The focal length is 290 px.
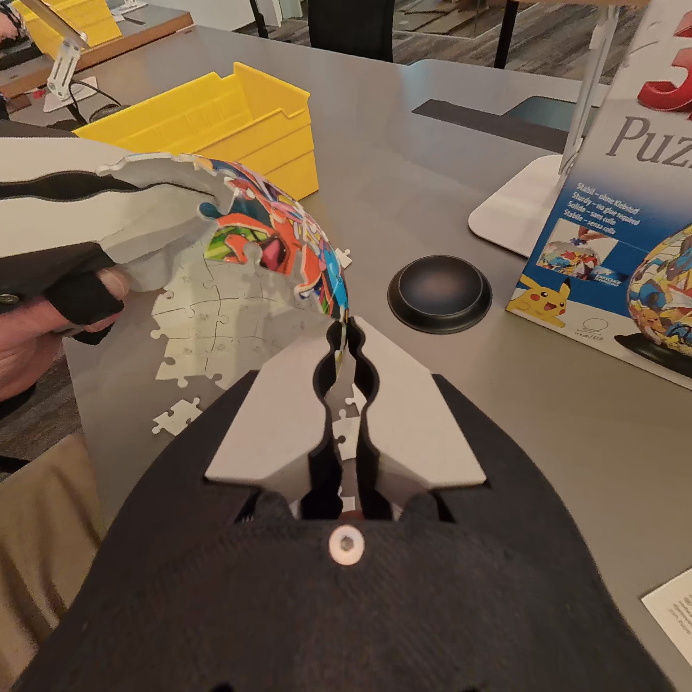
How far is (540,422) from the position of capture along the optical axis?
0.647ft

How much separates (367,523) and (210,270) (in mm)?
174

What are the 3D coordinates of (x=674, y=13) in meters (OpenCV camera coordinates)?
(0.112, -0.114, 0.099)

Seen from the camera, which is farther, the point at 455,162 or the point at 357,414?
the point at 455,162

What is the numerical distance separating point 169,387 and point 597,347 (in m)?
0.35

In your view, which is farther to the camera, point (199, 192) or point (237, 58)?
point (237, 58)

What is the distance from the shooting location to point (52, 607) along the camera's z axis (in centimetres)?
19.7

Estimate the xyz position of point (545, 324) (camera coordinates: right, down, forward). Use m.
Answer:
(0.158, -0.017, 0.229)

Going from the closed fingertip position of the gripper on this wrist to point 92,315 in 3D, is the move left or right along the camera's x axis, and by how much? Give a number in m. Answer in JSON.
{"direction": "left", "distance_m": 0.124}

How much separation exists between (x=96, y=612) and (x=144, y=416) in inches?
9.75

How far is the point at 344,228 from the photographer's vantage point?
34.0 cm

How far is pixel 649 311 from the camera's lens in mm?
173

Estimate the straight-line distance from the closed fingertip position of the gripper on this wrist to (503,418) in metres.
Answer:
0.14

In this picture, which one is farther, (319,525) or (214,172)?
(214,172)

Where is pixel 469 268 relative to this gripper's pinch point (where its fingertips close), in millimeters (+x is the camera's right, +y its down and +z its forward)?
(110, -55, 109)

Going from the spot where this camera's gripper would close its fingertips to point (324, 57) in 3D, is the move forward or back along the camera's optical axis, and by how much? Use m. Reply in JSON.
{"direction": "forward", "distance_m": 0.541}

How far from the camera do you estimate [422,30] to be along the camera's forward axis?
273.4 cm

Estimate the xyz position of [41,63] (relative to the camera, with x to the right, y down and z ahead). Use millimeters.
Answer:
(-1143, -1063, 1091)

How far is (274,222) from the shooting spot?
3.79 inches

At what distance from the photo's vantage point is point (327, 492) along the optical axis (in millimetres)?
195

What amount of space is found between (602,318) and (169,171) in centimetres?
26.3

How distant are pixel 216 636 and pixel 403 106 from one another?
2.069ft

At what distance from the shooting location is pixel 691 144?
118 mm

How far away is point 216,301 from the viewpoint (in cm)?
18.8

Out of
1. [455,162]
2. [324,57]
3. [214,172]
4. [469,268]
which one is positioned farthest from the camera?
[324,57]

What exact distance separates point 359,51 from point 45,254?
1217mm

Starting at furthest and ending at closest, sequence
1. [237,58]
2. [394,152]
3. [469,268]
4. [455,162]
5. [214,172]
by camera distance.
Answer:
[237,58], [394,152], [455,162], [469,268], [214,172]
